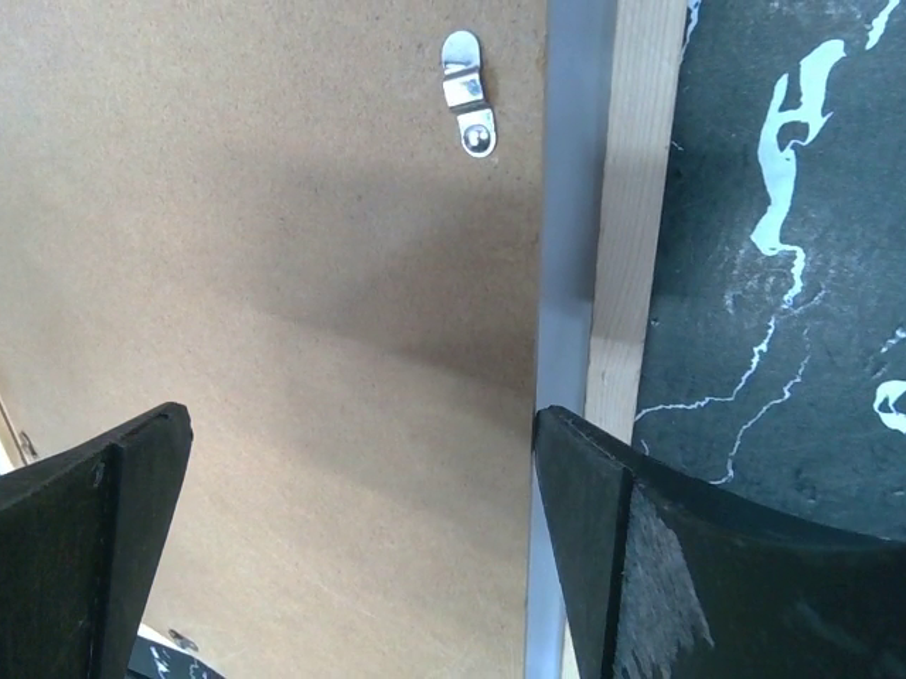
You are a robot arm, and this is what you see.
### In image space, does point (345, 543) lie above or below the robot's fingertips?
below

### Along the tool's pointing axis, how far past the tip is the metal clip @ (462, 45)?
5.6 centimeters

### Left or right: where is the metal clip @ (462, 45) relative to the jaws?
right

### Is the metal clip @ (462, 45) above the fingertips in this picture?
yes

